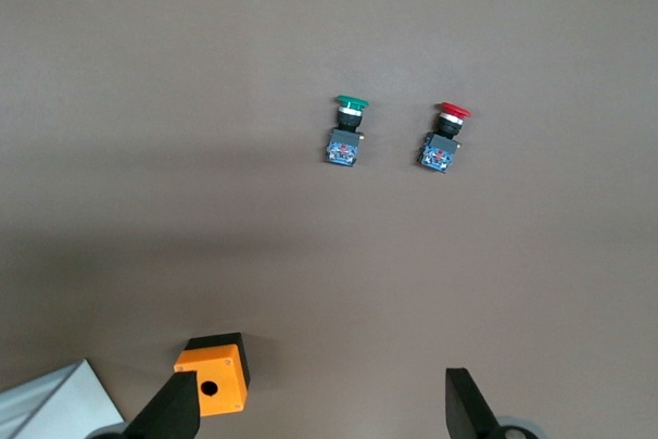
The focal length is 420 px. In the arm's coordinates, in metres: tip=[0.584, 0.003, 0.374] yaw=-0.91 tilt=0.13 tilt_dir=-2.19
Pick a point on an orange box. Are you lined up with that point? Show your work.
Orange box: pixel (213, 356)
Going straight down, the gripper lands at: (327, 200)
Error right in the image ≈ -0.145 m
Error up in the image ≈ -0.181 m
Image right, in the arm's axes = (cos(yaw), sin(yaw)) = (cos(-0.91), sin(-0.91)) = (0.614, -0.790)
Image up, in the arm's axes = (-sin(yaw), cos(yaw)) = (0.790, 0.614)
Move = error right · image right + error up · image up = -0.145 · (0.614, -0.790) + (-0.181) · (0.790, 0.614) = (-0.232, 0.003) m
Goal = tip + move = (0.584, 0.003) + (-0.232, 0.003) = (0.352, 0.006) m
Length of the move = √((-0.232)² + 0.003²) = 0.232 m
Lined up (within 0.02 m)? 0.232 ≥ 0.02, so no
